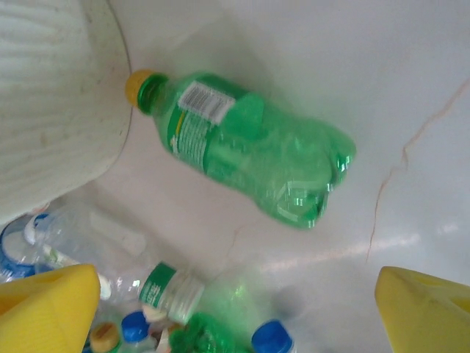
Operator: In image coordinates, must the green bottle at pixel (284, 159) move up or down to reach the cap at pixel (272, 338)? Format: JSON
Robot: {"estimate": "down"}
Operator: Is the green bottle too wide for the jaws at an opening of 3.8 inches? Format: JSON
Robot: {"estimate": false}
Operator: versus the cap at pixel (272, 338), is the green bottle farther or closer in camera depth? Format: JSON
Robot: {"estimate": "closer"}
